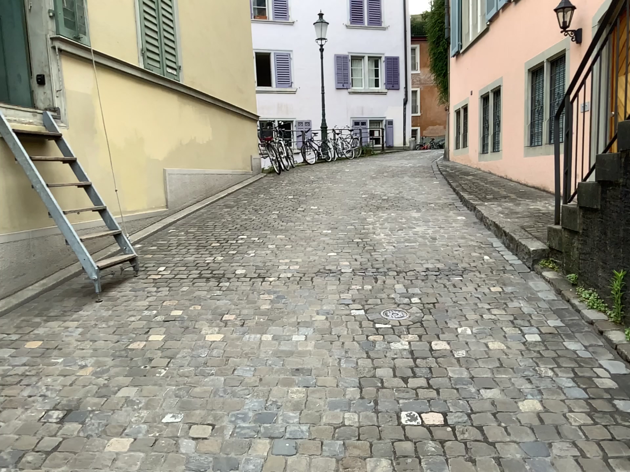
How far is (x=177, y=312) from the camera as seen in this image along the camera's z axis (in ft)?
11.9

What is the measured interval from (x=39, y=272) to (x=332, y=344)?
8.47ft

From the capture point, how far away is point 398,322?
11.0ft

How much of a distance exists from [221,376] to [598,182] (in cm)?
253

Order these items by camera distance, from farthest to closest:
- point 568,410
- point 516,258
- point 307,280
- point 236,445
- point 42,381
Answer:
1. point 516,258
2. point 307,280
3. point 42,381
4. point 568,410
5. point 236,445

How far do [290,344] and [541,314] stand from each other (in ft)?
5.46

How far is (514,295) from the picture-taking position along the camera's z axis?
12.3 ft

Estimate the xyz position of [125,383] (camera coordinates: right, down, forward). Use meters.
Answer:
(-0.95, 0.76, 2.69)

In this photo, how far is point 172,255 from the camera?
497cm

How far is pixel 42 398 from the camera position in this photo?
2.55 meters

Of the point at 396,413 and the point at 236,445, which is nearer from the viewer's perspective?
the point at 236,445

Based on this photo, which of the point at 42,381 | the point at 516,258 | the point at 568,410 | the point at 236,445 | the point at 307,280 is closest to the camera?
the point at 236,445

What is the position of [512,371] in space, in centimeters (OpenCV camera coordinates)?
(106, 71, 274)

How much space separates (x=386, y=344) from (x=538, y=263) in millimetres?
1916

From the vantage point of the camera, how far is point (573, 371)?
2717 mm

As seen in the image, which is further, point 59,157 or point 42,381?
point 59,157

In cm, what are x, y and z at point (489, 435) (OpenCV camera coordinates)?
(77, 85, 222)

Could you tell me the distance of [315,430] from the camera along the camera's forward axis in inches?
90.0

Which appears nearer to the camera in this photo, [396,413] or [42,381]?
[396,413]

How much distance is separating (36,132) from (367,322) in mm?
3104

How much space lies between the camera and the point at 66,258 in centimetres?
436

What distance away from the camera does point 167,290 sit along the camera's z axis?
4.06 metres

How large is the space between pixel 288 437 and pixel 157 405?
0.68 m
